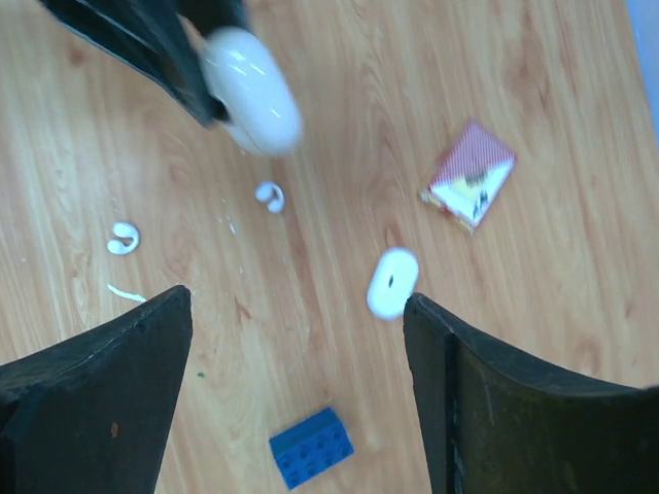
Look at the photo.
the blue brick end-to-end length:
6.2cm
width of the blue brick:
4.4cm
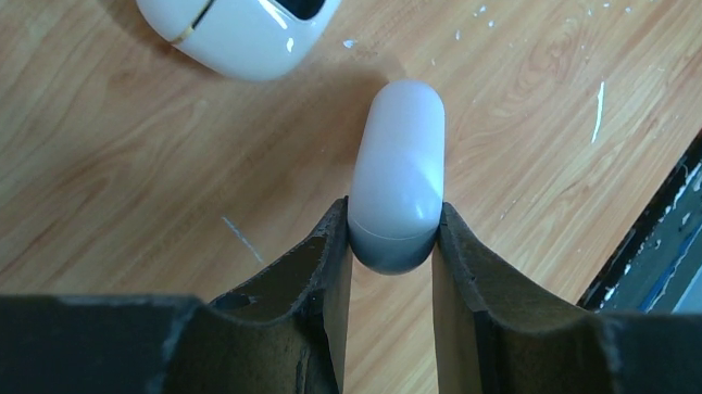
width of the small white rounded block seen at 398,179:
2.4cm
